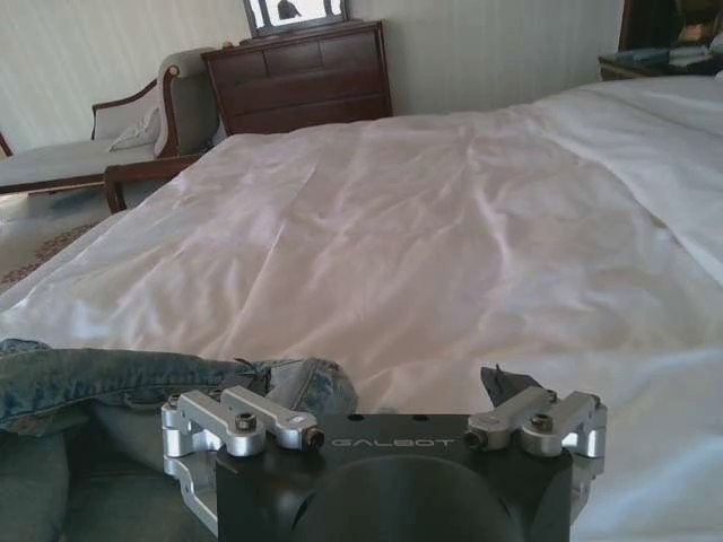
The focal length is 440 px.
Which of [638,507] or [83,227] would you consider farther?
[83,227]

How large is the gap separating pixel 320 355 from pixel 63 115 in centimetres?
403.9

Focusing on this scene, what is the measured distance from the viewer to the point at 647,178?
70.3 centimetres

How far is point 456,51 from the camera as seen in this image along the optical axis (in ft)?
10.191

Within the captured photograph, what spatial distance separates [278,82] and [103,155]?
128.4 cm

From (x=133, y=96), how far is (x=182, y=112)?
2.700 feet

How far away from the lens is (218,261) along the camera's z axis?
2.438ft

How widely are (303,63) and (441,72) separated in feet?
3.421

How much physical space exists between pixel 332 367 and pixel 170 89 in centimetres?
280.2

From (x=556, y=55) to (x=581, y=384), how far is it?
3333 mm

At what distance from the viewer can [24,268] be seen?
2474mm

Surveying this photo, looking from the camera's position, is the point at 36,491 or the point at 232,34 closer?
the point at 36,491

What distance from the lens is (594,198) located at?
0.726 m

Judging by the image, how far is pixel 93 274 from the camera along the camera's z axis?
0.774 meters

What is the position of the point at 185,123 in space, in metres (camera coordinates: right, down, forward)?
(-1.129, -0.995, 2.905)

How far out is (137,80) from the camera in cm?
335.5

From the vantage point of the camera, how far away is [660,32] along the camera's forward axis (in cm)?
277.8

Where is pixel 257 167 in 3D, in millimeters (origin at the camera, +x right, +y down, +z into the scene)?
(-275, -294, 1220)

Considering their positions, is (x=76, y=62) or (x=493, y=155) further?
(x=76, y=62)

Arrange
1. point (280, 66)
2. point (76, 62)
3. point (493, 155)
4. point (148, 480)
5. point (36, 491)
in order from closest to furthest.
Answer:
1. point (36, 491)
2. point (148, 480)
3. point (493, 155)
4. point (280, 66)
5. point (76, 62)

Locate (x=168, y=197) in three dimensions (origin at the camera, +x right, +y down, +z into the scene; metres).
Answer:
(-0.467, -0.191, 1.095)

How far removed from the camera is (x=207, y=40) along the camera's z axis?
317.5cm

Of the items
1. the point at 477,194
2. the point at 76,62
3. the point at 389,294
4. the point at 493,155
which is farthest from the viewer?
the point at 76,62
